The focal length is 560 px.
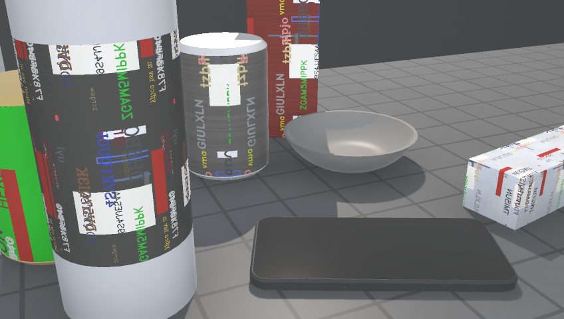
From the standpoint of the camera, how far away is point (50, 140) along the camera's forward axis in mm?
254

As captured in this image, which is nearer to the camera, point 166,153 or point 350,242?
point 166,153

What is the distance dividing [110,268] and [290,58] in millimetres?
302

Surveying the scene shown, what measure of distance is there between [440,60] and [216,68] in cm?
53.9

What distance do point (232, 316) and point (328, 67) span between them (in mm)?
765

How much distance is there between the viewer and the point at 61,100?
24.3cm

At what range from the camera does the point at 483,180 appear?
1.305ft

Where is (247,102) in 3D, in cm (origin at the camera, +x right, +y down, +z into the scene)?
(-2.8, -4.5, 43.9)

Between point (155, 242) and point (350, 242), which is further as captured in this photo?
point (350, 242)

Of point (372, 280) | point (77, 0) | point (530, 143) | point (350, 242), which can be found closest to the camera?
point (77, 0)

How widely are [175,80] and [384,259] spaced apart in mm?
166

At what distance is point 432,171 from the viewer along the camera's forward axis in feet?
1.57

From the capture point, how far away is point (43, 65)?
239mm

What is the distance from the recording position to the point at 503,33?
114.9cm

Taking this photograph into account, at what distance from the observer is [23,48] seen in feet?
0.79

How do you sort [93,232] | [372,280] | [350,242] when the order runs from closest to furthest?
[93,232] < [372,280] < [350,242]

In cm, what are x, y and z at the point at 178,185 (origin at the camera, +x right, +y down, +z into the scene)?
(-5.3, 1.3, 28.5)

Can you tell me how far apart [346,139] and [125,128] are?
30.8cm

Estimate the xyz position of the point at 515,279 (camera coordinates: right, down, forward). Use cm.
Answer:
(13.4, 6.9, 32.1)

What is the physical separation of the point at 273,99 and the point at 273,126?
28mm

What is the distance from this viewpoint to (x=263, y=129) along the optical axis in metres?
0.46

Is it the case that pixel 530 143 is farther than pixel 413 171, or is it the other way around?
pixel 413 171

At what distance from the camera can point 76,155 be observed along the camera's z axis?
0.830 feet
